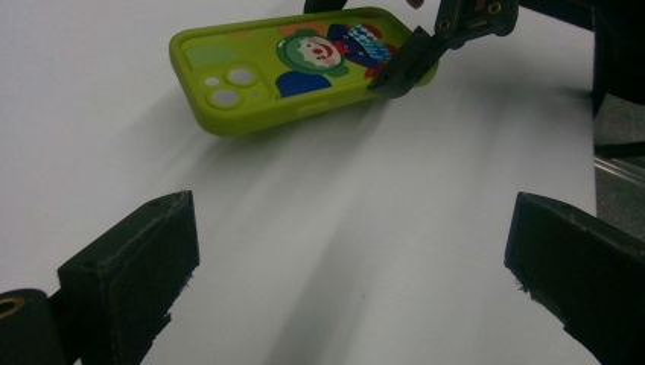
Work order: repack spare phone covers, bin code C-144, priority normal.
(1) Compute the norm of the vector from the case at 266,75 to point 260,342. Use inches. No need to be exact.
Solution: 5 in
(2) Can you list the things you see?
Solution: I see a lime-green phone case with a cartoon clown design, a white surface, my two dark jaws, and another dark gripper at the top right.
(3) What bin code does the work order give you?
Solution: C-144
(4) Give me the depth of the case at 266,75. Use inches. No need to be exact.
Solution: 7 in
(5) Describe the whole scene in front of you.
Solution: A lime-green phone case with camera openings and a colourful cartoon clown picture is near the top of the view, over a plain white surface. A second dark gripper reaches in from the upper right and appears to be holding the case. My own dark jaws show at the lower left and lower right, with nothing between them.
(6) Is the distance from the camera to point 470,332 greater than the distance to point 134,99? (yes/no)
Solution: No
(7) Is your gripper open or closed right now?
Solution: Open, jaws wide apart
